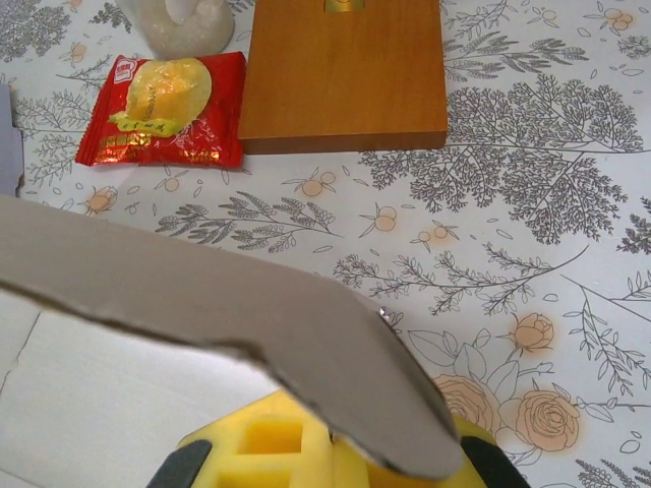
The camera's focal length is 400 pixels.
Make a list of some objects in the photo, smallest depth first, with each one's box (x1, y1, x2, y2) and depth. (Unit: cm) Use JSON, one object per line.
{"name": "brown wooden box", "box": [239, 0, 448, 155], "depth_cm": 23.3}
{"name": "red snack packet", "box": [75, 53, 246, 168], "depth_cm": 24.1}

